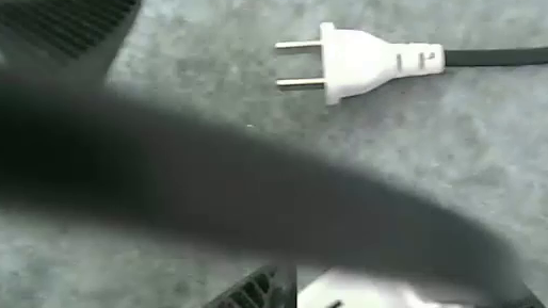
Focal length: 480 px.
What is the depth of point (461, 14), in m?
0.185
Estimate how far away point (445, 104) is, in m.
0.177
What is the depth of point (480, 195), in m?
0.170
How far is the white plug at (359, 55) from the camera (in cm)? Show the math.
Actual span ≈ 2.2 cm
Edges: (352, 95), (364, 32)
Apparent span = √((364 − 352)² + (95 − 32)²) = 64 px
Distance = focal length × actual span ÷ apparent span = 480 × 2.2 ÷ 64 = 16.5 cm
